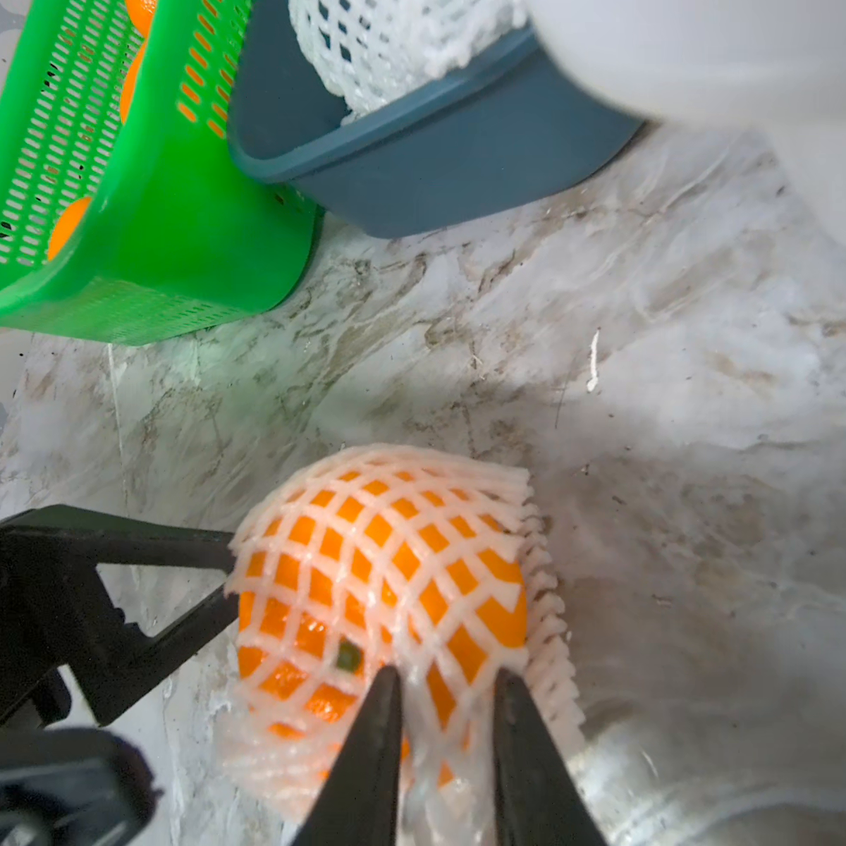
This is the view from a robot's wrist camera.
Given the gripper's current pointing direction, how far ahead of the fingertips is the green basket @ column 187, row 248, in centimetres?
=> Approx. 14.0 cm
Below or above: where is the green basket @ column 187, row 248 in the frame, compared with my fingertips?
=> Above
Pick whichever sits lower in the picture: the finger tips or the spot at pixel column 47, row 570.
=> The finger tips
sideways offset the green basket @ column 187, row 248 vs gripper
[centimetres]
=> Left: 10.9 cm
